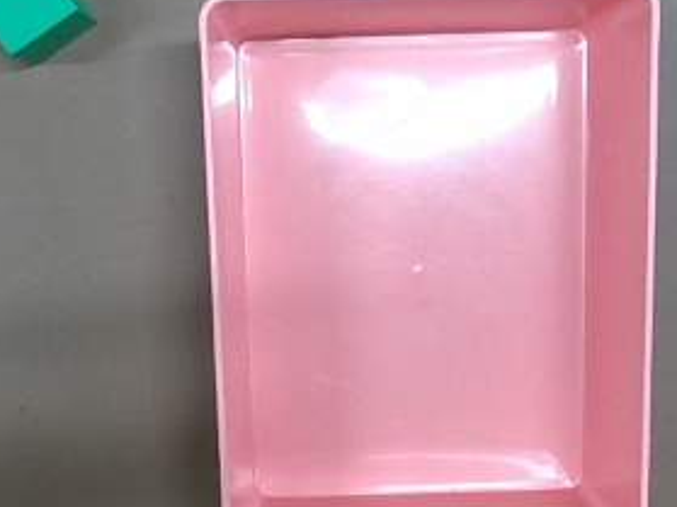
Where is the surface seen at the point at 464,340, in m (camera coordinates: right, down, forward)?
(0.083, 0.058, 0.618)

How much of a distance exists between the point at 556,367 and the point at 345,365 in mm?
139

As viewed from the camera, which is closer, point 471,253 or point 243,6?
point 243,6

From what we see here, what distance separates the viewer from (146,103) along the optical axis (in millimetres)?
602

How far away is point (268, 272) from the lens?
61.4 cm

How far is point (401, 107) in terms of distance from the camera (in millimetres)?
604

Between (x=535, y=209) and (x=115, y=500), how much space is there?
0.34 metres

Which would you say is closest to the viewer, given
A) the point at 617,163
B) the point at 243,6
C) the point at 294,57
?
the point at 243,6

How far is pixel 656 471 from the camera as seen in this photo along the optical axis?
0.63 m

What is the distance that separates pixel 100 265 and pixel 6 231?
65 mm

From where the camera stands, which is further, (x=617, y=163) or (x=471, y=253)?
(x=471, y=253)

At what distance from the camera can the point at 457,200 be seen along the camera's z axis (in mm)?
610

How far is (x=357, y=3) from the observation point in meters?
0.52

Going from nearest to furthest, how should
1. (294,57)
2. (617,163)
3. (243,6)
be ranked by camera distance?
(243,6) → (617,163) → (294,57)

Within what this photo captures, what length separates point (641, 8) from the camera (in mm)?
514

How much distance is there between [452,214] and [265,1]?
18.9cm

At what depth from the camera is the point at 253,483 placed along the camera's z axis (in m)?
0.61

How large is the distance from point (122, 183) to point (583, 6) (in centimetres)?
30.1

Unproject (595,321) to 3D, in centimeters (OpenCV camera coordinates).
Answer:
(16.3, 4.4, 59.7)

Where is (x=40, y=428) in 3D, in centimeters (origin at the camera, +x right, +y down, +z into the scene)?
(-20.1, 11.8, 62.1)

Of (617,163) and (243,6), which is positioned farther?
(617,163)

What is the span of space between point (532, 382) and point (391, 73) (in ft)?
0.72

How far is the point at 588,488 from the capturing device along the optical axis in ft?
2.00
